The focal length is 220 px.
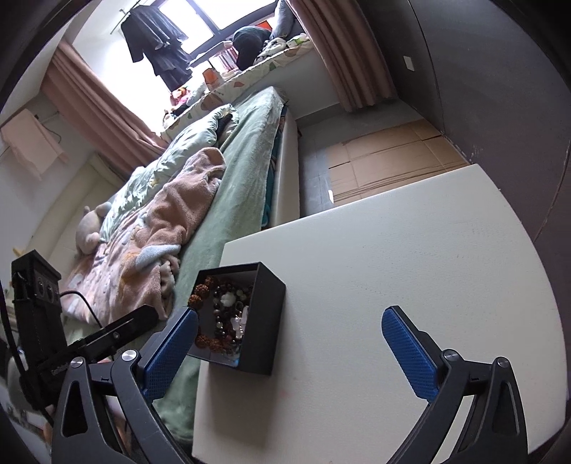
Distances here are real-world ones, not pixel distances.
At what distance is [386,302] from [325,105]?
65.17 inches

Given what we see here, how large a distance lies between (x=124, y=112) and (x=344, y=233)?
7.041 ft

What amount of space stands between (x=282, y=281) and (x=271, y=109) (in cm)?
99.3

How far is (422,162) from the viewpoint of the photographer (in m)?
0.82

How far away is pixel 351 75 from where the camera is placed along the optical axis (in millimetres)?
1074

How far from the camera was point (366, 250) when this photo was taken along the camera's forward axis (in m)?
0.24

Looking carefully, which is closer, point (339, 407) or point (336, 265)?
point (339, 407)

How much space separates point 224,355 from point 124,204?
123.2 cm

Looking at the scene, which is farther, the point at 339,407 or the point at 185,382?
the point at 185,382

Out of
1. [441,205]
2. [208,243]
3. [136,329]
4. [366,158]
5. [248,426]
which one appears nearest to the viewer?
[136,329]

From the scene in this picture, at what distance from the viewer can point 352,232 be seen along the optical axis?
267 mm

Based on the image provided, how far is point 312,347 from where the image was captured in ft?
0.69

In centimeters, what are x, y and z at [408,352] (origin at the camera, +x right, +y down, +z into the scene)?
(5.1, 4.5, 7.5)

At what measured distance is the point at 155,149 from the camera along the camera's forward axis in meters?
1.57

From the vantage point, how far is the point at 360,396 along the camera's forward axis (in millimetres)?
158

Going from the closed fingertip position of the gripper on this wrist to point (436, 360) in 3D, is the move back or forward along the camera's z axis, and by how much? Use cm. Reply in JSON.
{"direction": "back", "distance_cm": 7.0}

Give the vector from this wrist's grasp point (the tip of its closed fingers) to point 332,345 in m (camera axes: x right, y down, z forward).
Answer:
(0.042, 0.063, 0.072)

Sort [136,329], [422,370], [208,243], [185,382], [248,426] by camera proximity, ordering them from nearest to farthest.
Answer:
1. [422,370]
2. [136,329]
3. [248,426]
4. [185,382]
5. [208,243]

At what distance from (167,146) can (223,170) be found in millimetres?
1507

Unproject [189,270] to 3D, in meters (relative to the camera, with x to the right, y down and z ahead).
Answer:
(-0.192, 0.048, 0.395)

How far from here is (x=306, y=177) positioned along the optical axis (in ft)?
3.82

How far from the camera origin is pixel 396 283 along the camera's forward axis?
0.20 metres

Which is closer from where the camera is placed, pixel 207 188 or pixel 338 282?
pixel 338 282

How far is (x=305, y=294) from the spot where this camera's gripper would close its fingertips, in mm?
125

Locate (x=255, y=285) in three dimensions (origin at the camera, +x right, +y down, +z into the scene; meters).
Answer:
(-0.033, 0.040, 0.215)

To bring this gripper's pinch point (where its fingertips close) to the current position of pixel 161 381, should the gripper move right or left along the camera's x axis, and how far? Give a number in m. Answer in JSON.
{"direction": "left", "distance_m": 0.051}

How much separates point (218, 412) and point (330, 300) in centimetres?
19.7
